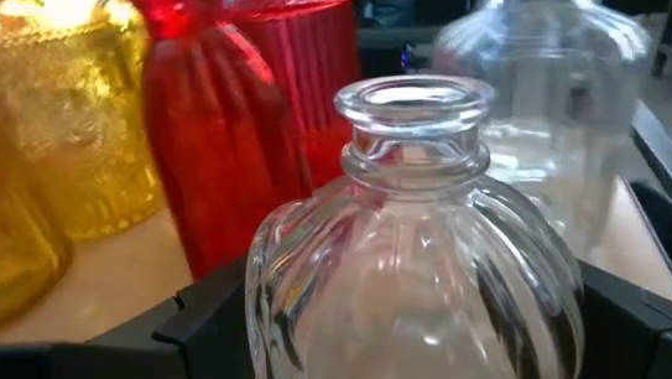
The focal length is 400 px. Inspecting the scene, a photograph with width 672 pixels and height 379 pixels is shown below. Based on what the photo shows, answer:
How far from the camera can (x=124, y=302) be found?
158 mm

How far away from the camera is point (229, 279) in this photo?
0.275 feet

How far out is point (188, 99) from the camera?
0.124m

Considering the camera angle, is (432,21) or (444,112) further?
(432,21)

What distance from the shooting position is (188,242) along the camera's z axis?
0.470 ft

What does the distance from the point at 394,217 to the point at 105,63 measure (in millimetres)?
166

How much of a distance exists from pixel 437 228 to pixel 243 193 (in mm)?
84

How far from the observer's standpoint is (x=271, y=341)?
7.3 centimetres

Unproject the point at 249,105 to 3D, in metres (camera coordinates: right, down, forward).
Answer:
(-0.027, -0.026, 0.127)

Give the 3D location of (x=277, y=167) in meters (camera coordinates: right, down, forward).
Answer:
(-0.019, -0.007, 0.137)

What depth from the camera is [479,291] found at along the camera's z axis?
63mm

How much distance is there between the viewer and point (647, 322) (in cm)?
6.1

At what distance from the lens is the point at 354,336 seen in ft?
0.220

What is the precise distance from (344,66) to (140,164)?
0.108m

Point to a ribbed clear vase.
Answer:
(416, 254)

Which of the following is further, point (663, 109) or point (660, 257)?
point (663, 109)

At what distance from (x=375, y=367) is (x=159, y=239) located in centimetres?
15.3

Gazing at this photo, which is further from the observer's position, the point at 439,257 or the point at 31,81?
the point at 31,81
